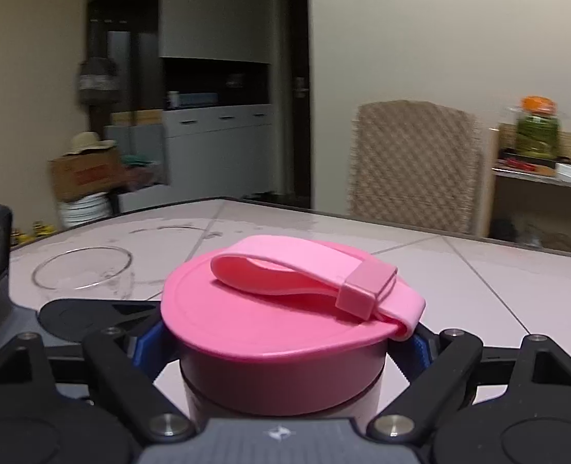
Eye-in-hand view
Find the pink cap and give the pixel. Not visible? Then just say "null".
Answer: x=279, y=323
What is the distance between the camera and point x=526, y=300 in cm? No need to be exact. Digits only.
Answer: 36
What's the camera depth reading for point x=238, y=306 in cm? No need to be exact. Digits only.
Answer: 12
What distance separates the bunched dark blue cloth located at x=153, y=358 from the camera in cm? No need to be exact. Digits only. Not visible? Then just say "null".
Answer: null
